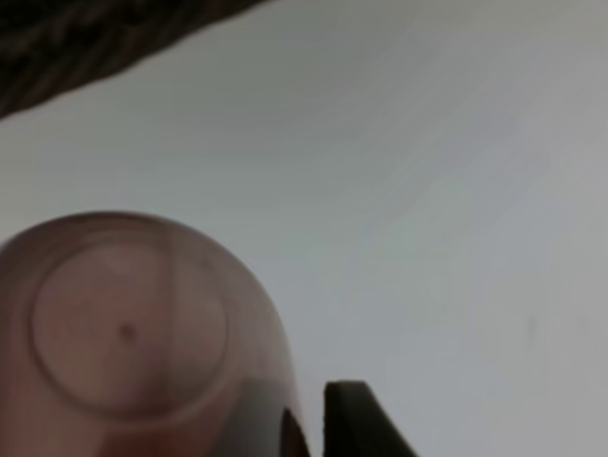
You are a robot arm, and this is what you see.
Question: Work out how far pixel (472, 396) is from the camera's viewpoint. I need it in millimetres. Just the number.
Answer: 287

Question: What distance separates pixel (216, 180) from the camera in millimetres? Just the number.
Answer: 280

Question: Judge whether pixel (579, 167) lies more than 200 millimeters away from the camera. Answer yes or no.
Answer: yes

